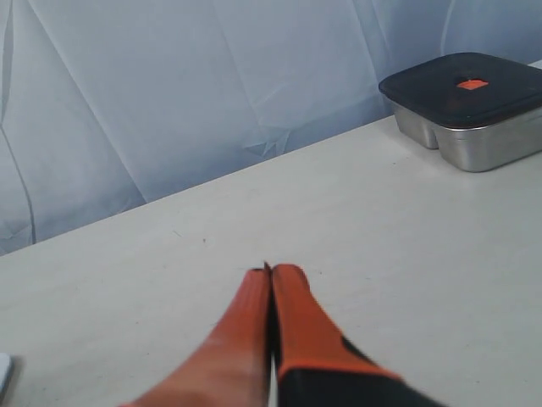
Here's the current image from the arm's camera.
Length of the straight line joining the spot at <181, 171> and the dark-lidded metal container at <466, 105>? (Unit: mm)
Looks like 477 millimeters.

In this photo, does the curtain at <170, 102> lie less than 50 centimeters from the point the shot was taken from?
No.

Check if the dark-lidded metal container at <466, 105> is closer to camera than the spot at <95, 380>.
No.

